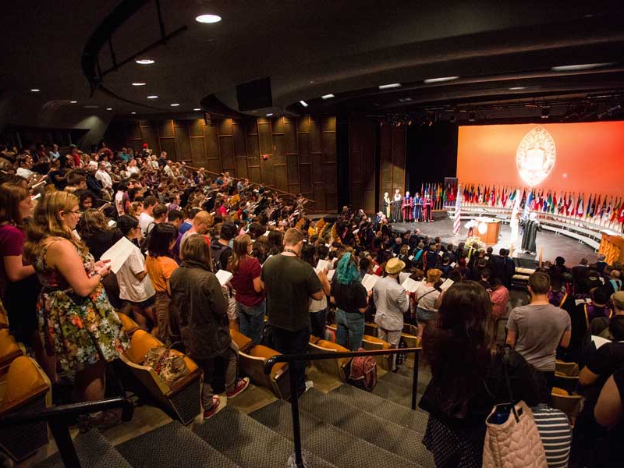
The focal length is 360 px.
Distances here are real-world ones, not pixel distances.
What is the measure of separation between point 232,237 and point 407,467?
8.57 feet

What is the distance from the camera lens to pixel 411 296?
17.1 feet

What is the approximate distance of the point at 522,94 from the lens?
10.7 metres

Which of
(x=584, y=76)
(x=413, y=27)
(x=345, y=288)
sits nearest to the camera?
(x=345, y=288)

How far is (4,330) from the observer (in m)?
2.44

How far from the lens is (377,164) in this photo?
15.5 meters

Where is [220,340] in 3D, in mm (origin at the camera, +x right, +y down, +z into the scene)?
(-624, 729, 2495)

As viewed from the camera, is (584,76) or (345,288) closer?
(345,288)

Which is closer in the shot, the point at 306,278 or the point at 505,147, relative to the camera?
the point at 306,278

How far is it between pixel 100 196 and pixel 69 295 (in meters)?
5.92

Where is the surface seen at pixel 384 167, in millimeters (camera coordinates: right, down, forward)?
(3146, -2864, 15436)

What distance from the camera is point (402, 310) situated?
3992 mm

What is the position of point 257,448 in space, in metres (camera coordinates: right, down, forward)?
(-0.31, 1.24, 2.09)

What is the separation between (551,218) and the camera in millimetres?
13501

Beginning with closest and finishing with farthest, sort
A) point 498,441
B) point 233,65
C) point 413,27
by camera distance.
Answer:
1. point 498,441
2. point 413,27
3. point 233,65

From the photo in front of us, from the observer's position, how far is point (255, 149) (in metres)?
16.0

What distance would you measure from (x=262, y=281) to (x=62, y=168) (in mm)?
8171

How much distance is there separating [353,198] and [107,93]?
387 inches

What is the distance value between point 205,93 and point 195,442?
8.36 meters

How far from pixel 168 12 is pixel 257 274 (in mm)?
2741

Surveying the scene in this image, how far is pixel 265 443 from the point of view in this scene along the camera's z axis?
6.97 feet

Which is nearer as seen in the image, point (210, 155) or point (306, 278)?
point (306, 278)

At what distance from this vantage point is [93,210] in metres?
3.51
